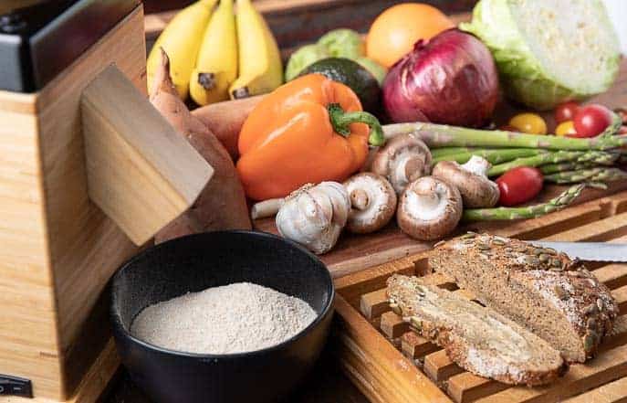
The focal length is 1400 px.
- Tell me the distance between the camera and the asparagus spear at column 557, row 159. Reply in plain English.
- 109.8 cm, roughly.
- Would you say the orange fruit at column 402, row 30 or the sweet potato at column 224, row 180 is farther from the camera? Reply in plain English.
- The orange fruit is the farther one.
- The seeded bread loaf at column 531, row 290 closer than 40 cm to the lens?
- No.
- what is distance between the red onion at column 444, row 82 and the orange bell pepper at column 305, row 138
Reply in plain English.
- Roughly 15.1 cm.
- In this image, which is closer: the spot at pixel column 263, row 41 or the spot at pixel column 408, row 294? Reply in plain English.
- Pretty sure it's the spot at pixel column 408, row 294.
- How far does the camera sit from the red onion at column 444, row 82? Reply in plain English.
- Close to 113.1 cm.
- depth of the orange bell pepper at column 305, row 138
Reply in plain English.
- Depth: 104.2 cm.
